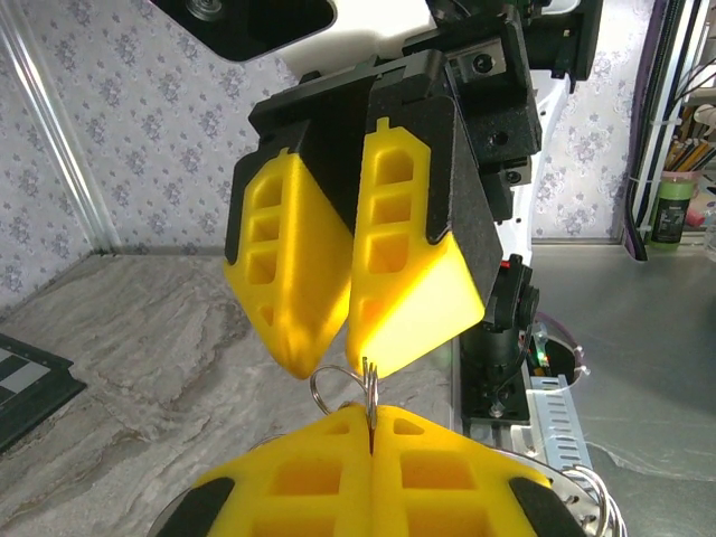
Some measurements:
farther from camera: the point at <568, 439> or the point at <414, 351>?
The point at <568, 439> is the more distant one.
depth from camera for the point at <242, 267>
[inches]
5.0 inches, roughly.
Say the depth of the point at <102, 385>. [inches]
Somewhere near 21.8 inches.
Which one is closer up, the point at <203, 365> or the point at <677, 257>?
Should be the point at <203, 365>.
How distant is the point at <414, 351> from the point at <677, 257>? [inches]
They're about 29.7 inches apart.
